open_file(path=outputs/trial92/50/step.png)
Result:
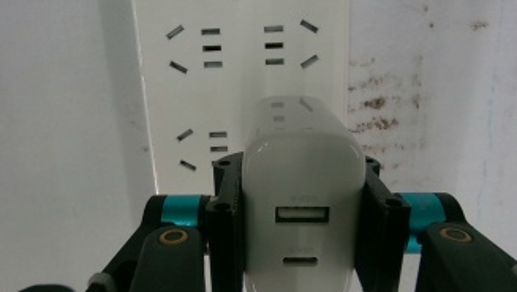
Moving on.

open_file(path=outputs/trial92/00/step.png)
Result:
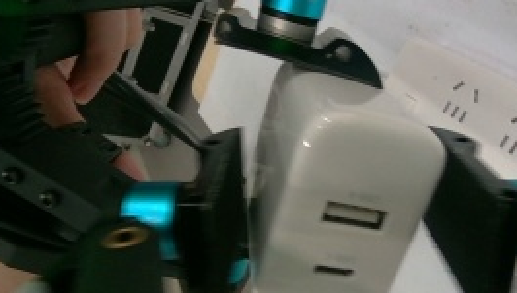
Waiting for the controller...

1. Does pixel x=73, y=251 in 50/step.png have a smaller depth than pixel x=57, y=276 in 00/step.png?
Nope
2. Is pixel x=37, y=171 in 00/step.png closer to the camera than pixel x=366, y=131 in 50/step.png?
Yep
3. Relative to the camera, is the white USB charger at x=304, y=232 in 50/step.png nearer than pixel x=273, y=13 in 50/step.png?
Yep
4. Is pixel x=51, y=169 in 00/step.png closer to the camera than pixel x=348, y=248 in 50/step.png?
Nope
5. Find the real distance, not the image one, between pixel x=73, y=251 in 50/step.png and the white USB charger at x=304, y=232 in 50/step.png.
16.3 centimetres
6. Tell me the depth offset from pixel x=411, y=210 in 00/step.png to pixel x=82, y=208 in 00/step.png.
4.0 centimetres
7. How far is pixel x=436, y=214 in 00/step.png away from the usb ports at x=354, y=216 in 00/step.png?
2.8 centimetres
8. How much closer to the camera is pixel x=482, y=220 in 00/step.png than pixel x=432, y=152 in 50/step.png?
9.8 centimetres
